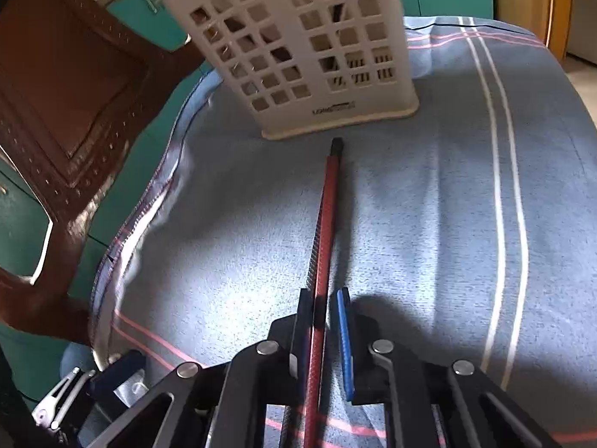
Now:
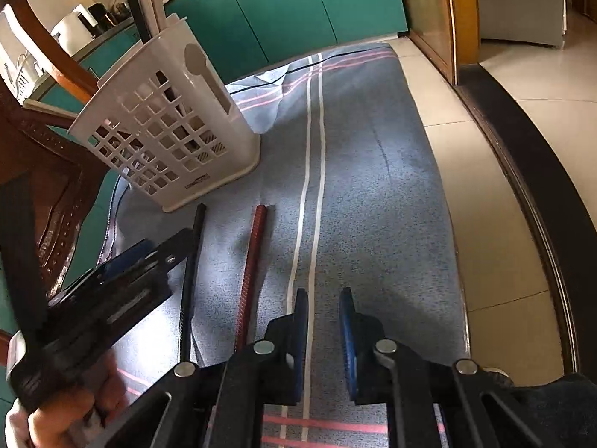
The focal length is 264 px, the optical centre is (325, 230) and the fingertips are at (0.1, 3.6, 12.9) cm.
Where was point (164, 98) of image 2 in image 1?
out of view
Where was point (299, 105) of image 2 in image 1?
[464, 63]
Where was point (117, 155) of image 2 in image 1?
[230, 44]
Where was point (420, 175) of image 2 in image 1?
out of view
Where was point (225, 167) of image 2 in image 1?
[381, 101]
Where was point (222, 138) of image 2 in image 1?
[397, 63]
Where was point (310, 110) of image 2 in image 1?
[482, 72]
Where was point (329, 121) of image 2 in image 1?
[508, 91]
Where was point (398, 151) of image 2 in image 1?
[589, 153]
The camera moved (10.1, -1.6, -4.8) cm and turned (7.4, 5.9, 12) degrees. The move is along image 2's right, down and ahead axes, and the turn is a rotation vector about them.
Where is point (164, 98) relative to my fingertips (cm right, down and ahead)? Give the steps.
In image 1: out of view, so can't triangulate
Depth by eye ≈ 15.9 cm
Right of the camera ≈ -12.6 cm
Down from the camera ≈ -10.3 cm
From the fingertips = (right, down, depth) − fingertips = (-12.6, -10.3, 15.9) − (0.1, 3.6, 12.9) = (-12.7, -13.9, 3.0) cm
Would the fingertips close on that exact spot? no
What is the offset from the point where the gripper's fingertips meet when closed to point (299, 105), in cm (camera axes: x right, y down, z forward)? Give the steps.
In image 1: (464, 63)
Lens distortion: too large to triangulate
Depth by eye ≈ 25.4 cm
Right of the camera ≈ -2.7 cm
Down from the camera ≈ -13.1 cm
From the fingertips = (right, down, depth) − fingertips = (-2.7, -13.1, 25.4) − (0.1, 3.6, 12.9) = (-2.8, -16.7, 12.5) cm
Would the fingertips close on that exact spot? no
